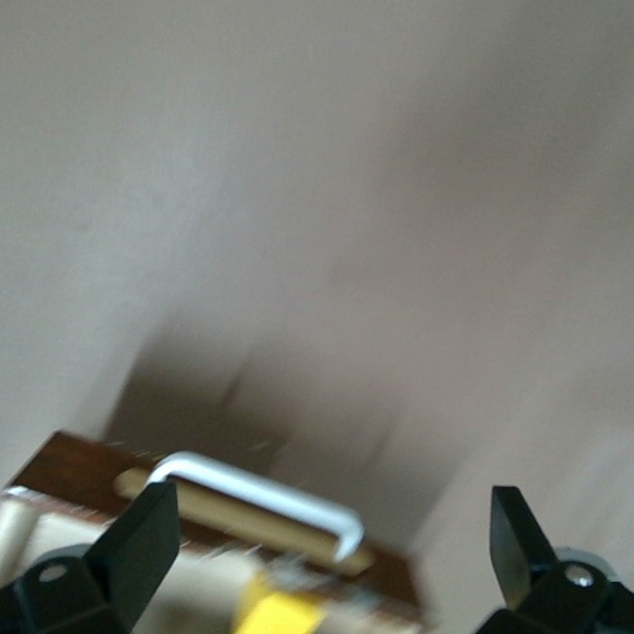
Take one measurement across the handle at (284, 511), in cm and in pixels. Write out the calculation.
True span ~ 17.3 cm
Edge pixels: (163, 461), (360, 542)
Span in the image = sqrt((360 - 163)**2 + (542 - 461)**2) = 213 px
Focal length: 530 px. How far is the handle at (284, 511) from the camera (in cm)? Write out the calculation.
Distance = focal length * true span / span in the image = 530 * 17.3 / 213 = 43.0 cm
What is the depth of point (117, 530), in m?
0.122
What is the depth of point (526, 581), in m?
0.114
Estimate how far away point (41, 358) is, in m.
0.508
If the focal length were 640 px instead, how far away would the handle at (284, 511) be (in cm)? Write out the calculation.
Distance = focal length * true span / span in the image = 640 * 17.3 / 213 = 52.0 cm
